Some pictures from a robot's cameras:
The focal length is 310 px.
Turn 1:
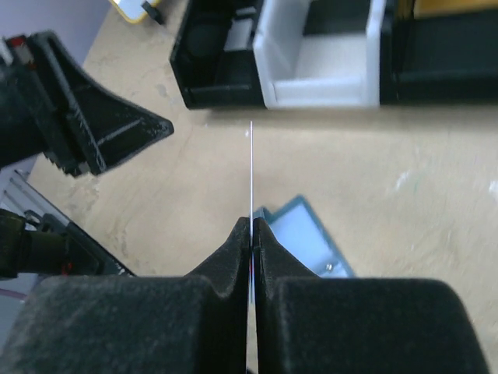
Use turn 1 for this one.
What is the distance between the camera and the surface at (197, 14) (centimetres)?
38.1 cm.

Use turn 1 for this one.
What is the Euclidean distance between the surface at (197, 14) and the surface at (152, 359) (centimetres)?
42.9 cm.

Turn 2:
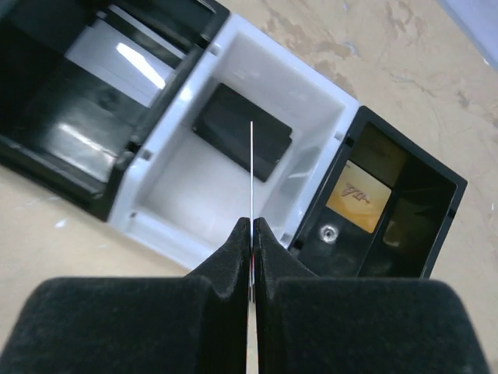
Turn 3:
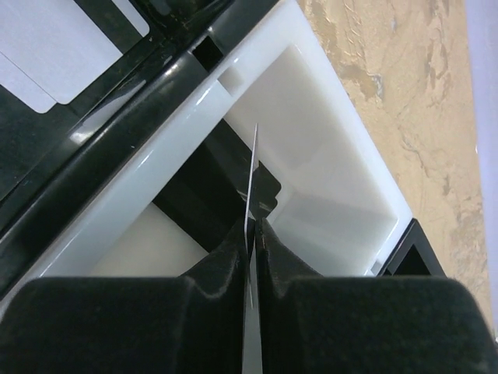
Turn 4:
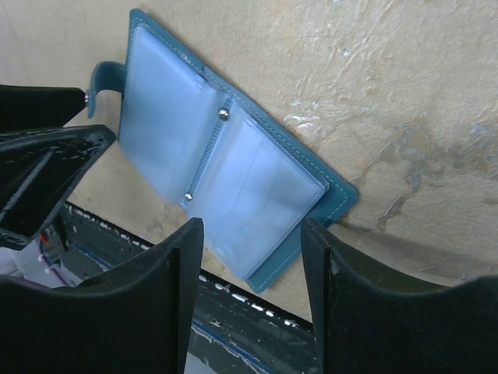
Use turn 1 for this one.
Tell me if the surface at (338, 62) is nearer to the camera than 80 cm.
Yes.

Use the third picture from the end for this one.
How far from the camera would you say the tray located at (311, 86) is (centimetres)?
23.8 cm.

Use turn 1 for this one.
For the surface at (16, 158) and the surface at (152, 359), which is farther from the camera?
The surface at (16, 158).

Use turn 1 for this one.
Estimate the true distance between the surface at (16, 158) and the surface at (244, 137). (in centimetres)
23.4 cm.

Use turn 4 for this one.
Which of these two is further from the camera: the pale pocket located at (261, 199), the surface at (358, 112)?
The pale pocket located at (261, 199).

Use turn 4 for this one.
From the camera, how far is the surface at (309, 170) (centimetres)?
14.1 cm.

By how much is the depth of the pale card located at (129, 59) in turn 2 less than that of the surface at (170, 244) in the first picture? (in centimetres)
12.3 cm.

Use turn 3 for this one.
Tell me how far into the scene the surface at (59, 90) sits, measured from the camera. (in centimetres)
12.5 cm.

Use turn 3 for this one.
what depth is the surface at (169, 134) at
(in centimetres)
8.4 cm.

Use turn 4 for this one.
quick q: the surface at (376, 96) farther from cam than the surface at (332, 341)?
Yes.

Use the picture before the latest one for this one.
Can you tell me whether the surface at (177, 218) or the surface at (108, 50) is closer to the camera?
The surface at (108, 50).

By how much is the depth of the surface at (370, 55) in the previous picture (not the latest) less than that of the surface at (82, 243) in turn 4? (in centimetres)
15.6 cm.

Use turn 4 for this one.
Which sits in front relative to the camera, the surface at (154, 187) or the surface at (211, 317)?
The surface at (154, 187).

